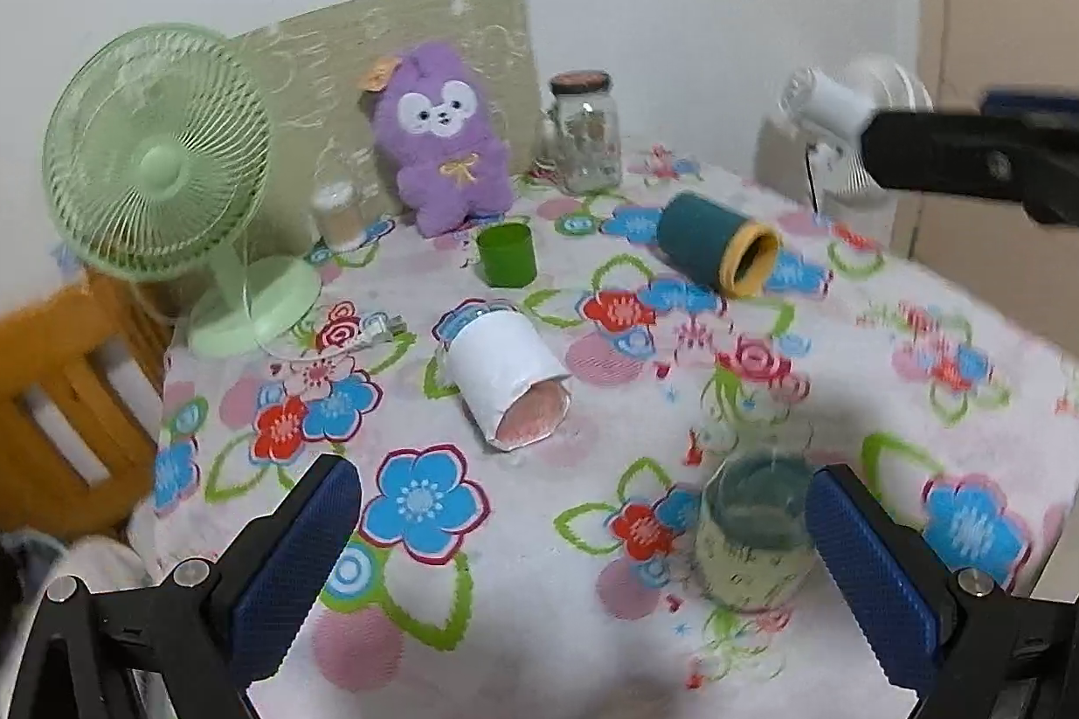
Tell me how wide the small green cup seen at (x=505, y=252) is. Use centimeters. 5.4 centimeters wide.
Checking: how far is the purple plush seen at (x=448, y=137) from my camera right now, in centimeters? Approximately 56.3 centimeters.
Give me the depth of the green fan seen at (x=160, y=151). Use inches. About 11.9 inches from the camera.
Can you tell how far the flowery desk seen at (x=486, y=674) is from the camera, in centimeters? The flowery desk seen at (x=486, y=674) sits about 22.4 centimeters away.
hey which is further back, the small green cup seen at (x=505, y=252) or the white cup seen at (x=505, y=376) The small green cup, it's more distant.
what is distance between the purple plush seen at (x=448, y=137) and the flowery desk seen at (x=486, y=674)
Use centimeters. Straight line: 51.3 centimeters.
